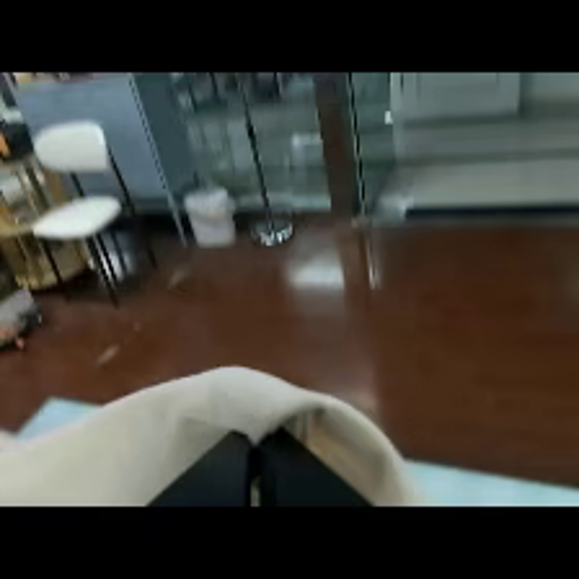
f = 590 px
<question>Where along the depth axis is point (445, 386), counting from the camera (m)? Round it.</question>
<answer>2.32 m.</answer>
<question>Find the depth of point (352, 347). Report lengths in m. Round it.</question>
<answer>2.64 m.</answer>
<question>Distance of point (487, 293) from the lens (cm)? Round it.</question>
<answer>274 cm.</answer>
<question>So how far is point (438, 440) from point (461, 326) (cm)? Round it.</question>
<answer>67 cm.</answer>
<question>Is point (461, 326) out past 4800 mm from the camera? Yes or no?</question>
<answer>No.</answer>
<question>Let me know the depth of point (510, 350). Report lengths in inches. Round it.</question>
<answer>95 in.</answer>
